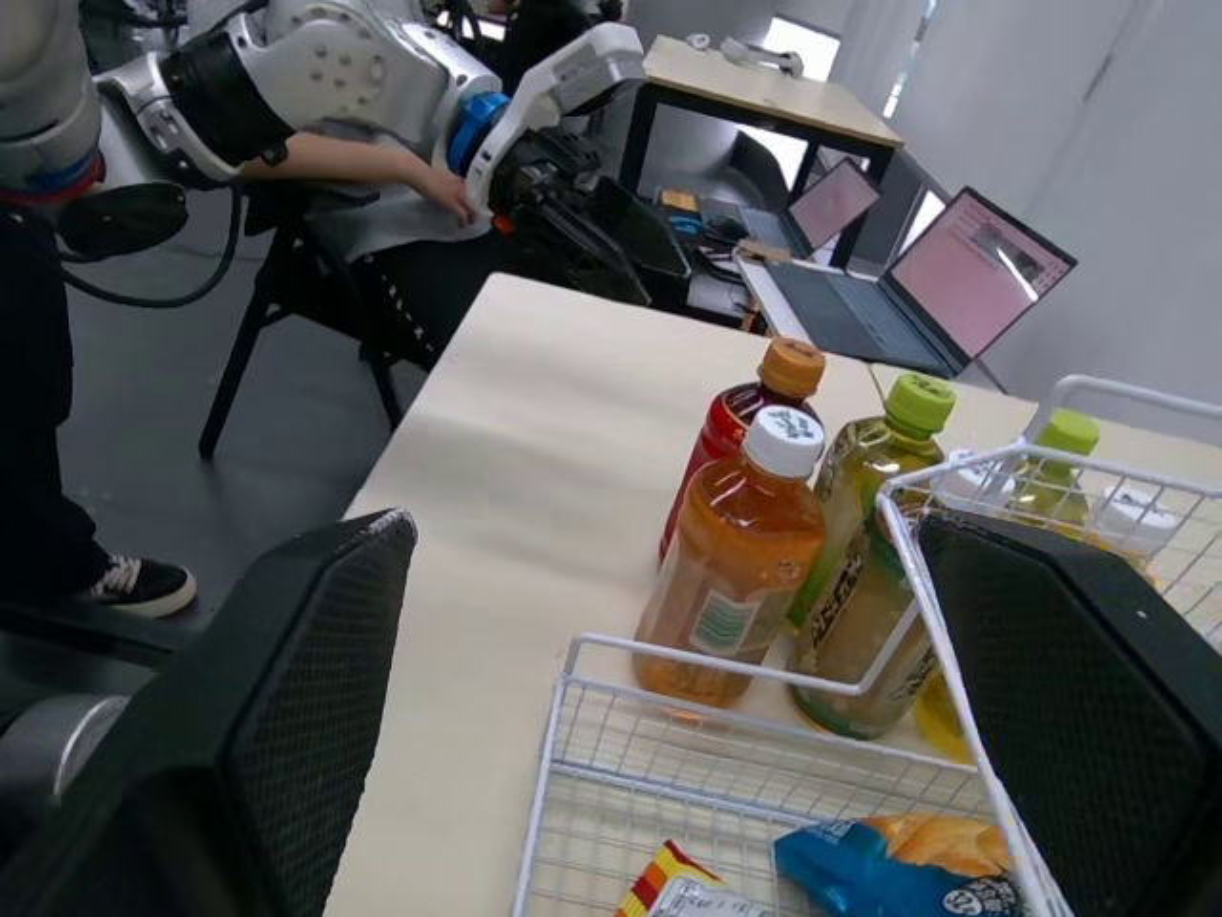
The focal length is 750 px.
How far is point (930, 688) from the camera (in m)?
0.361
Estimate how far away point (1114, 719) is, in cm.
6.5
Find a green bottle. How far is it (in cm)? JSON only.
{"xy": [892, 444], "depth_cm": 35.5}
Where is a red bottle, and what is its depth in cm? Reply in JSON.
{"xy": [791, 371], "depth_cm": 33.7}
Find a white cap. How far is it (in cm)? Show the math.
Position in the image: (783, 444)
Edge pixels: (751, 429), (819, 456)
Size in the image = sqrt((819 - 751)^2 + (456 - 429)^2) = 73 px
Physical size ≈ 2.8 cm
Distance from the camera = focal length * physical size / size in the image = 750 * 2.8 / 73 = 28.8 cm
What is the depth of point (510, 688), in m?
0.344
